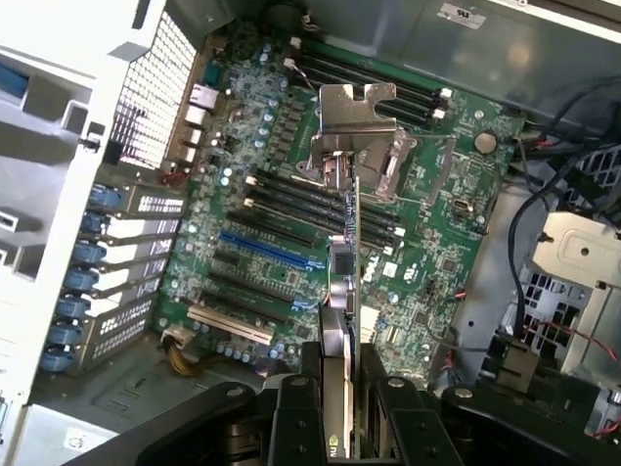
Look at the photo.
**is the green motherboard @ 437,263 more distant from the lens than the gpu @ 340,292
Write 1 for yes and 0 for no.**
1

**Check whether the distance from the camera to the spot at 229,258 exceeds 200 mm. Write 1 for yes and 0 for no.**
1

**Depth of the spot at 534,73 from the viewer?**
30 cm

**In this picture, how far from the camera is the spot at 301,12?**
33 cm

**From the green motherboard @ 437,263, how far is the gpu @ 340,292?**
25 cm

